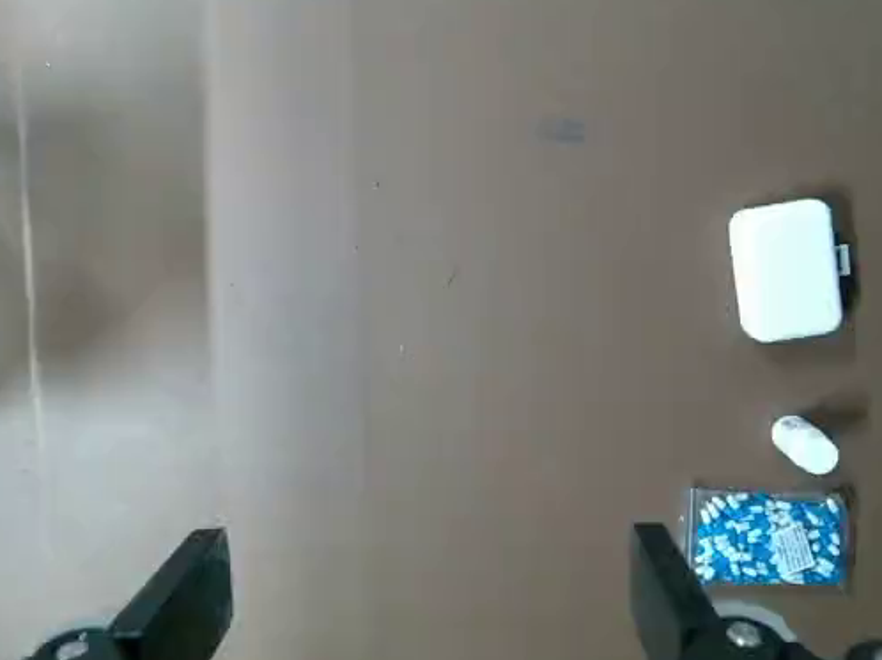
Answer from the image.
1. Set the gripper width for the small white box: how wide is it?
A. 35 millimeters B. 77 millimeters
B
